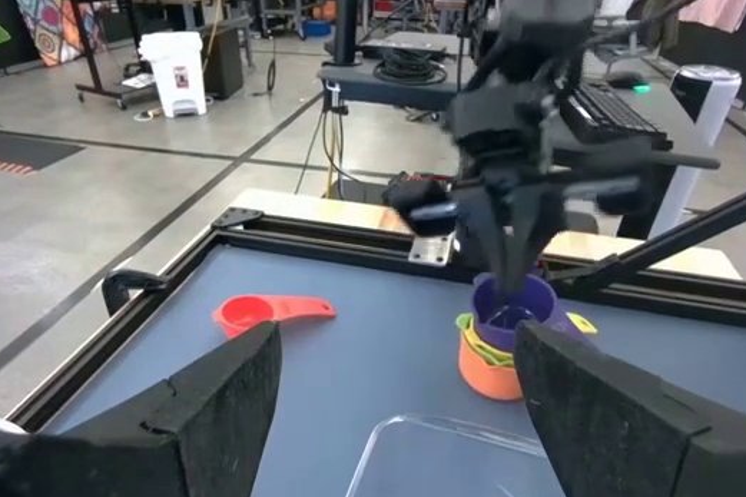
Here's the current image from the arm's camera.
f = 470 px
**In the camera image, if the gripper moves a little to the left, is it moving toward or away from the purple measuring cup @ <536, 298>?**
away from

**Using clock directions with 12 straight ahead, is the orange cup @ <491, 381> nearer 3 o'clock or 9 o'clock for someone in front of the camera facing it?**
9 o'clock

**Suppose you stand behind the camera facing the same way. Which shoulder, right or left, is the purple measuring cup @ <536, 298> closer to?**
right

